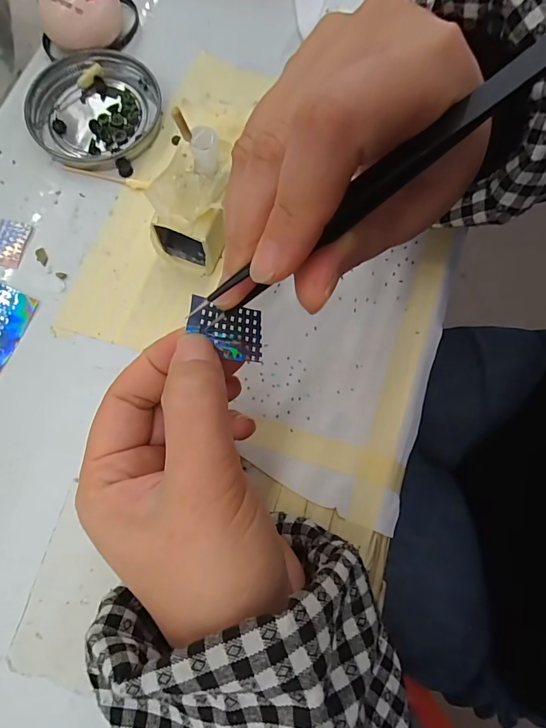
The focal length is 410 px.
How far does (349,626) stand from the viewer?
123 millimetres

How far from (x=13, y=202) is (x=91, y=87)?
90 millimetres

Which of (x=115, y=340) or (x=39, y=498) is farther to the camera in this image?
(x=115, y=340)

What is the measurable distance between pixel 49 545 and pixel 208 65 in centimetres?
29.8

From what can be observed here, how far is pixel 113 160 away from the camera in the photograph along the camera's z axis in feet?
0.815

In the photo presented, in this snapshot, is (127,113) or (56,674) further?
(127,113)

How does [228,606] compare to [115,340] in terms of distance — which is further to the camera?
[115,340]

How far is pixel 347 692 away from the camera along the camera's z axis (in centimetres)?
11.2

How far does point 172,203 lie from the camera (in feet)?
0.665

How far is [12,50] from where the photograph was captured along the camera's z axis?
0.271 m

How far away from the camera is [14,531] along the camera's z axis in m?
0.189

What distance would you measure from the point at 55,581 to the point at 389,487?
6.71 inches

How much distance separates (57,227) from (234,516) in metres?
0.209

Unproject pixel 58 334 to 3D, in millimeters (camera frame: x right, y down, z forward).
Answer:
(-117, -14, 220)

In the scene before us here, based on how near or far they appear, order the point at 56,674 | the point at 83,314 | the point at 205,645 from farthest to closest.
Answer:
the point at 83,314 > the point at 56,674 > the point at 205,645

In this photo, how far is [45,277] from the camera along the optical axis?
9.03 inches

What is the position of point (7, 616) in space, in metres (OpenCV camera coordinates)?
(-0.127, 0.121, 0.177)

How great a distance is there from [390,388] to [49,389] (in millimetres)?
182

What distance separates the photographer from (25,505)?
193 mm

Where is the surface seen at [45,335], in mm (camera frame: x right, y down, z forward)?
(-124, -14, 219)

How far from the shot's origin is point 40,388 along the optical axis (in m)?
0.212

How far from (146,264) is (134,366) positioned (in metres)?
0.105

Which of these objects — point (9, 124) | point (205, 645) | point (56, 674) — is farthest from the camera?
point (9, 124)
